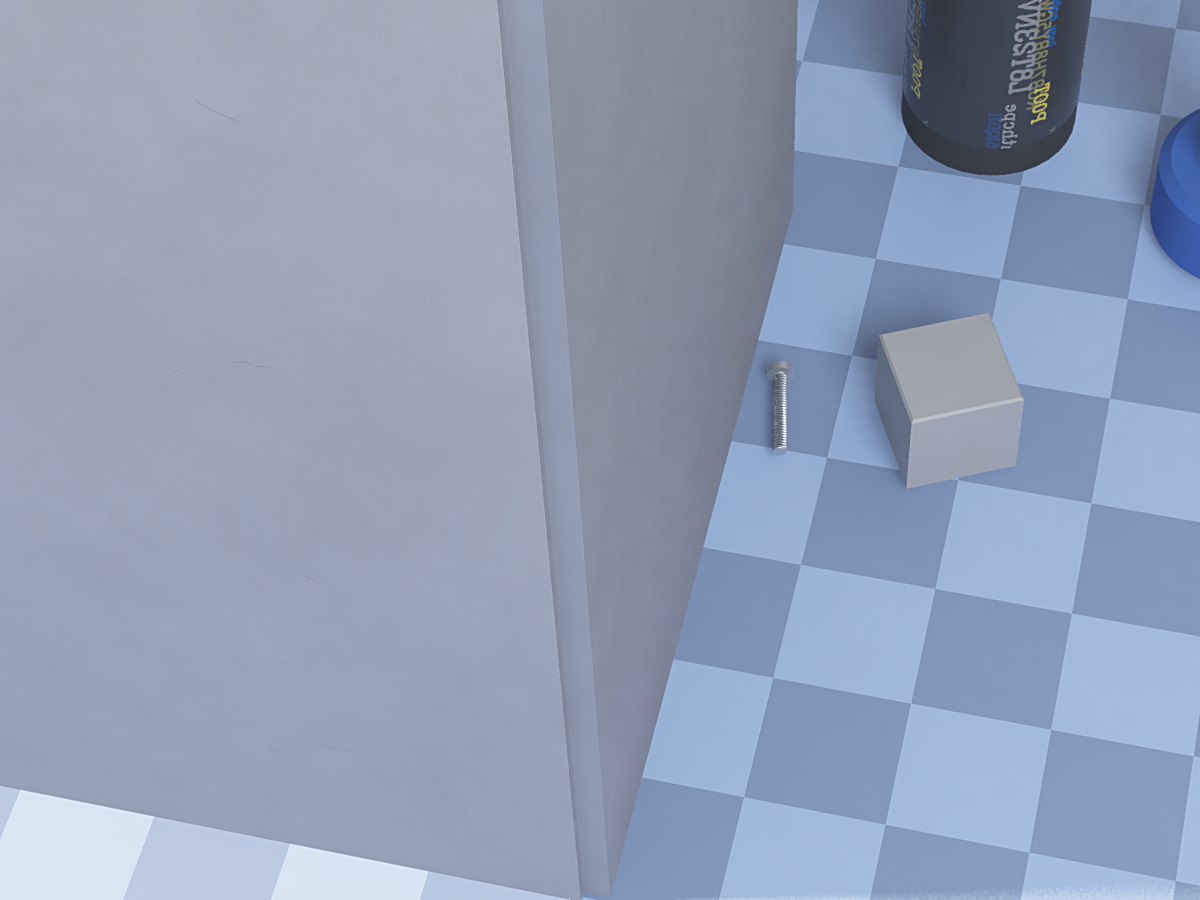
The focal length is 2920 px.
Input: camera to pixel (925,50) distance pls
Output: Approximately 41.6 inches.
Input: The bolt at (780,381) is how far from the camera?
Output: Approximately 40.4 inches.
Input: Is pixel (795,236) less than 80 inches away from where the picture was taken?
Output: Yes.
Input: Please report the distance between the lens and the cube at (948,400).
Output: Approximately 38.6 inches.
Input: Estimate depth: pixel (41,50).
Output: Approximately 25.4 inches.
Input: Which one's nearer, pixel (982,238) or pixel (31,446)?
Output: Pixel (31,446).
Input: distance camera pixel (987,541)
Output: Approximately 39.1 inches.
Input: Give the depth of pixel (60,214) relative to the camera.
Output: Approximately 27.3 inches.
